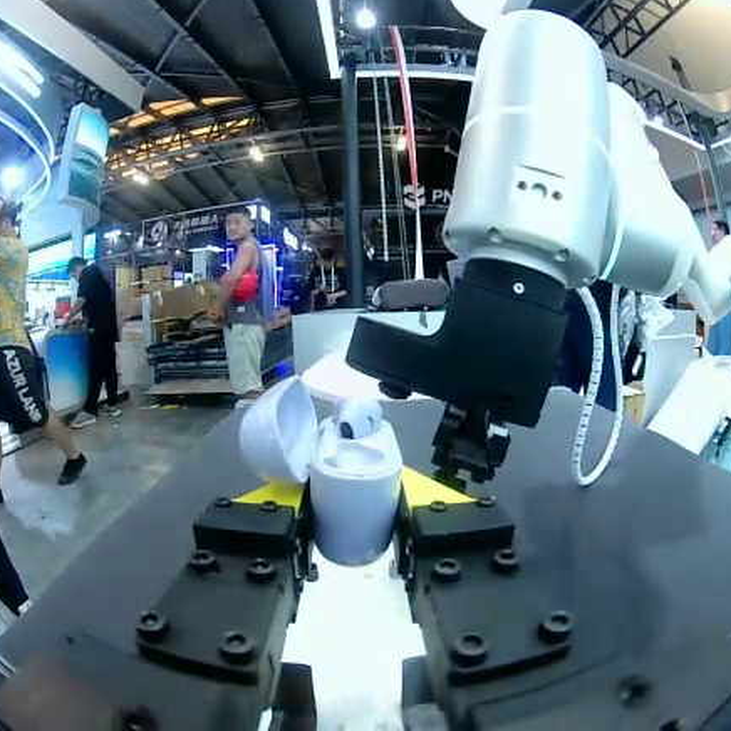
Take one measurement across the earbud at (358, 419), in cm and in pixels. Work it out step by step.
Physical size ≈ 1.3 cm
Endpoints: (336, 419), (381, 419)
Size in pixels = 381 − 336 = 45 px
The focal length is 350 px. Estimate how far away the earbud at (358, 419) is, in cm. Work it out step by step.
Distance from the camera = focal length × physical size ÷ size in pixels = 350 × 1.3 ÷ 45 = 10.1 cm
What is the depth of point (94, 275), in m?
2.019
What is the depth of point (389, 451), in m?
0.093
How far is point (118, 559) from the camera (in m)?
0.196
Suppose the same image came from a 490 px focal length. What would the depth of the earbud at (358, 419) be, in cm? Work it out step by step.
Distance from the camera = focal length × physical size ÷ size in pixels = 490 × 1.3 ÷ 45 = 14.2 cm
